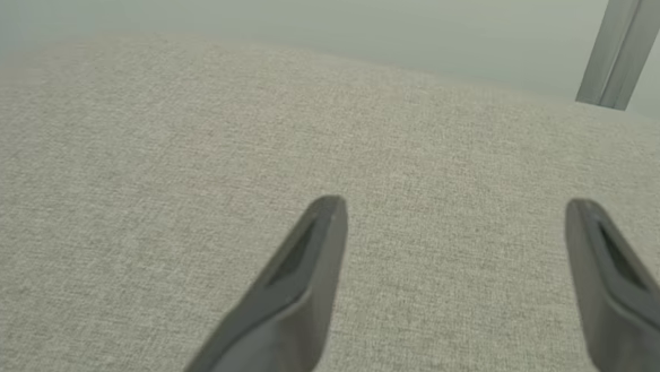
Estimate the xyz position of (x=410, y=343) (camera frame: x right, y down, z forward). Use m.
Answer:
(0.033, 0.064, 0.222)

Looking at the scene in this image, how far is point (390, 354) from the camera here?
21.8cm

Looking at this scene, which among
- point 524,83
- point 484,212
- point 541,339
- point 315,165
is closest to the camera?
point 541,339

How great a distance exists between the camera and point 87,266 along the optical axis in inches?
10.08

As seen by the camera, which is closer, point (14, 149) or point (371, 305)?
point (371, 305)

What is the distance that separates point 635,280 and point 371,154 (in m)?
0.26

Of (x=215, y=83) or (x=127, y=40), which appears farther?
(x=127, y=40)

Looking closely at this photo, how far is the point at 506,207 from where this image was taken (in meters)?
0.29

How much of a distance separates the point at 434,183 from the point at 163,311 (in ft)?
0.51

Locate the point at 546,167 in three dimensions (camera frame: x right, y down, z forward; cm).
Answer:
(13.6, -1.2, 32.7)

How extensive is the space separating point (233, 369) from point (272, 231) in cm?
20.2

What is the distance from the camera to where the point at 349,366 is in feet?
0.70

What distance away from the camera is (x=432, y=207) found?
0.949 ft

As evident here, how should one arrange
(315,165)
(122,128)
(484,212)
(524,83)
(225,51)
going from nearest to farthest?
1. (484,212)
2. (315,165)
3. (122,128)
4. (225,51)
5. (524,83)

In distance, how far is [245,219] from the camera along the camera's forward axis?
28.0 centimetres

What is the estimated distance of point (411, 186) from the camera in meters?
0.31

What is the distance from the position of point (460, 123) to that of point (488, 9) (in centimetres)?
39.3

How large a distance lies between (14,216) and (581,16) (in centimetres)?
65.2

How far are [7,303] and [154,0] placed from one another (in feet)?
2.16

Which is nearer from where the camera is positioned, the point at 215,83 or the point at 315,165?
the point at 315,165

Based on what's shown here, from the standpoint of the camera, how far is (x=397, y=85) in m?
0.43

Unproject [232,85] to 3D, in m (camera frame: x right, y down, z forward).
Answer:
(-0.066, -0.071, 0.402)

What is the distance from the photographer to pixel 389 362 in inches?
8.48
